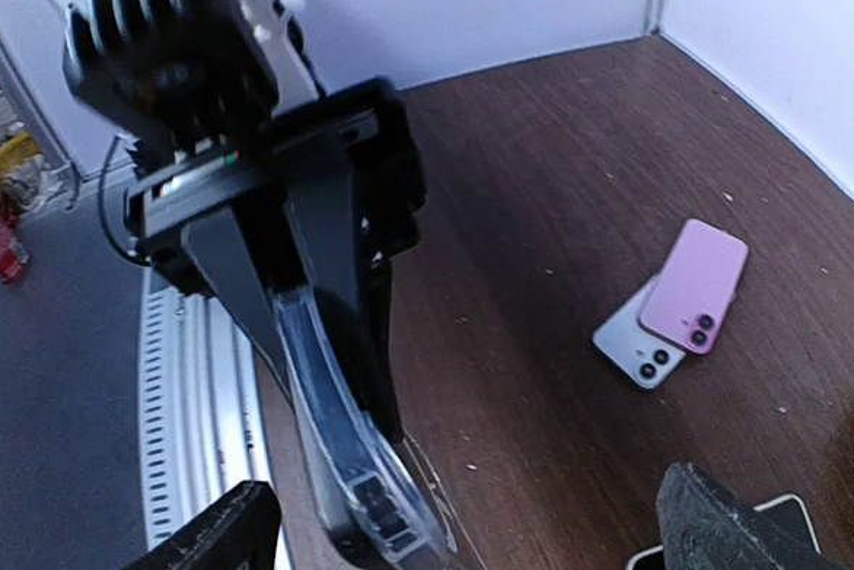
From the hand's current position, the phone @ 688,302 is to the right.
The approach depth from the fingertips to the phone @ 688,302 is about 28.7 cm.
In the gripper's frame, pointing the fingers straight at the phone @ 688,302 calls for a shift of 20.0 cm right and 12.6 cm down.
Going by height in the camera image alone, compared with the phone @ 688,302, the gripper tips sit lower.
